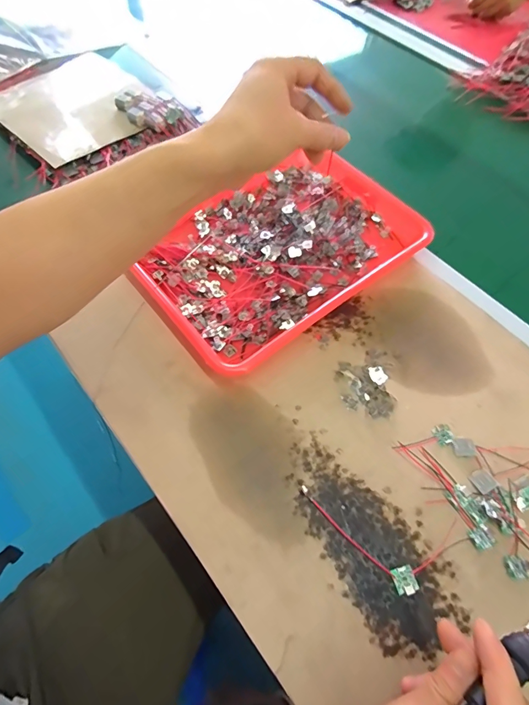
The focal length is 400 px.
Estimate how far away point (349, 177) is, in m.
0.47
